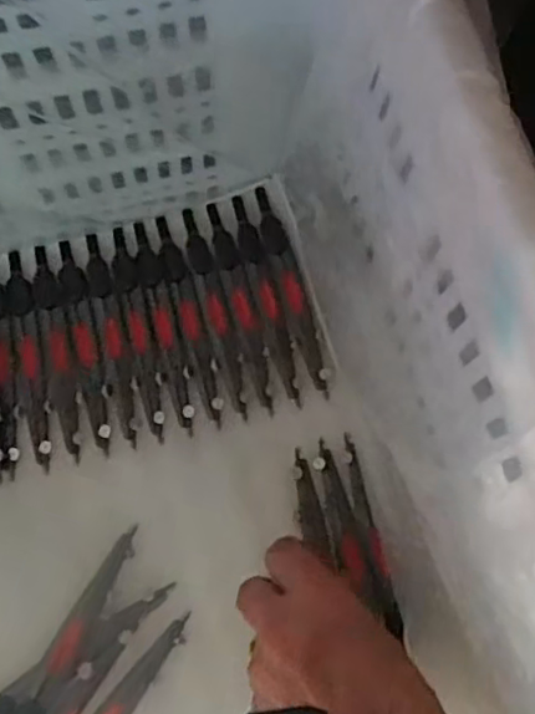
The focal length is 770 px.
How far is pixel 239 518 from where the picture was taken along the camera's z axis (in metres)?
0.42

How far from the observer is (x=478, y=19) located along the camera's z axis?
0.22m

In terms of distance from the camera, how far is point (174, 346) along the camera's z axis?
448 millimetres

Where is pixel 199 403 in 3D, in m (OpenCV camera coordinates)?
(-0.038, 0.026, 0.439)

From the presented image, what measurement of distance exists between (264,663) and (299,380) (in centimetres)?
16.1

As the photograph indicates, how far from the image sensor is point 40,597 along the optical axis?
1.333 feet

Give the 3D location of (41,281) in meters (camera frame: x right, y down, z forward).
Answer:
(-0.132, -0.045, 0.456)

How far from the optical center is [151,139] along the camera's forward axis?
1.279 ft

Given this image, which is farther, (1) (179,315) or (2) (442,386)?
(1) (179,315)

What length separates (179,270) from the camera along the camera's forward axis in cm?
45.9

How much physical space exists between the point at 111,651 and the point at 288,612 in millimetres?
107

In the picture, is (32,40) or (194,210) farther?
(194,210)

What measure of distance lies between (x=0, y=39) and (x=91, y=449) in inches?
8.60

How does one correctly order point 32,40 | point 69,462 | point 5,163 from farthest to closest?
point 69,462
point 5,163
point 32,40

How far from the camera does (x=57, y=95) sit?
13.40 inches

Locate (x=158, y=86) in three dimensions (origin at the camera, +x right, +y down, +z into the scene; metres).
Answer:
(-0.051, -0.127, 0.354)

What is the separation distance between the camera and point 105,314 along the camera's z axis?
0.45 metres

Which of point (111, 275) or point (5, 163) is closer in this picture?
point (5, 163)

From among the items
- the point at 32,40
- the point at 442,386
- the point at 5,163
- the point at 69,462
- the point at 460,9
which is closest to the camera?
the point at 460,9

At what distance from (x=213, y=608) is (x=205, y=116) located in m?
0.25

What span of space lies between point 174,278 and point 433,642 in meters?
0.24

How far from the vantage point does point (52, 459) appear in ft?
1.40
